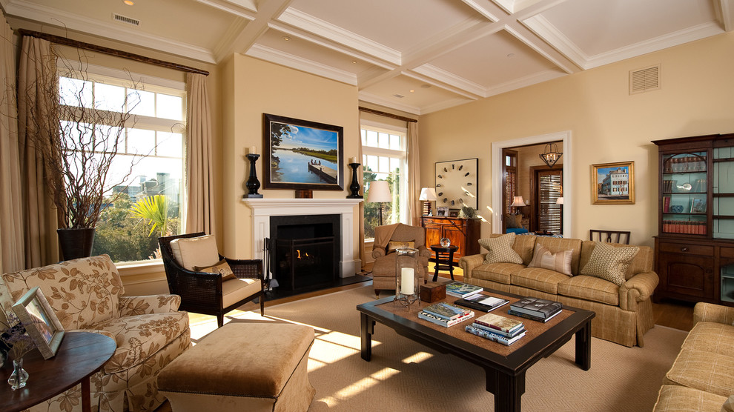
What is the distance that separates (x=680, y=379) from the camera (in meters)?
1.62

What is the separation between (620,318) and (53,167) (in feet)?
17.7

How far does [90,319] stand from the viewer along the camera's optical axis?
7.30 ft

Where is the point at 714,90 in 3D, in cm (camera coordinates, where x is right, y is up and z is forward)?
(405, 135, 391)

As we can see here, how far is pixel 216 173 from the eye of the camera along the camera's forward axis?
15.3 ft

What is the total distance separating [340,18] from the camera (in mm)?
3756

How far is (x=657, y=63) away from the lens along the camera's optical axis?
14.1ft

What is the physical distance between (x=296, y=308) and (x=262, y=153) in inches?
84.6

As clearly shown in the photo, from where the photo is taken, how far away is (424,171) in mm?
7254

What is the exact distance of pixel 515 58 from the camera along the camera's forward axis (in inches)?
187

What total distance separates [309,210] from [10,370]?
3.76 m

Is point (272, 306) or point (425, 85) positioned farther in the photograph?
point (425, 85)

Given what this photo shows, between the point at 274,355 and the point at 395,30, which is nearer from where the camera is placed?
the point at 274,355

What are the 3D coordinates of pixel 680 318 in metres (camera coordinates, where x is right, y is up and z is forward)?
(3.30, -1.18, 3.54)

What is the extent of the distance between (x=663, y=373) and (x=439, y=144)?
17.0 ft

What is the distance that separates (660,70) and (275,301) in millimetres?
5641

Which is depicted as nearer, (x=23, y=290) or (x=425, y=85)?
(x=23, y=290)

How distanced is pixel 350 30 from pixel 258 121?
5.52 feet

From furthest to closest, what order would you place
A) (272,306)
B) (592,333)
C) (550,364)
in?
(272,306)
(592,333)
(550,364)

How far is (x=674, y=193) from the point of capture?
13.1 feet

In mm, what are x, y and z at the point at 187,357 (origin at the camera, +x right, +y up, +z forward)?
(-949, -800, 1772)

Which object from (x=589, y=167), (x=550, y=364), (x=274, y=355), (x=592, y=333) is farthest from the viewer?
(x=589, y=167)

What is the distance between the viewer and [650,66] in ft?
14.2
